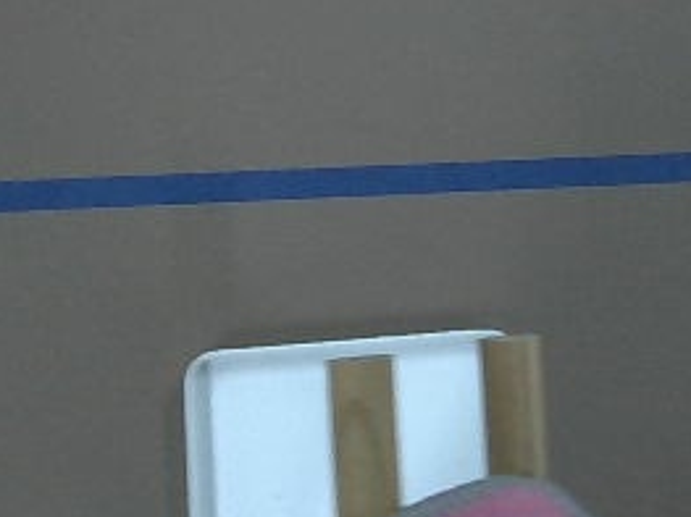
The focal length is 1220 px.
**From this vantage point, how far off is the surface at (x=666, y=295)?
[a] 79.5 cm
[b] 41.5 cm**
b

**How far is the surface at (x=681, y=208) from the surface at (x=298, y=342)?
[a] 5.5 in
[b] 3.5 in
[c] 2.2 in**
a

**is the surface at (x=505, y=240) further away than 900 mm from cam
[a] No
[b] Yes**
a

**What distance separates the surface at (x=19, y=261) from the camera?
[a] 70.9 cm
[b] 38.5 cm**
b

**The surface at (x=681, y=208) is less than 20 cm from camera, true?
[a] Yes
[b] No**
b

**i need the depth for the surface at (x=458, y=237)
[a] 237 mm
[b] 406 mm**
b

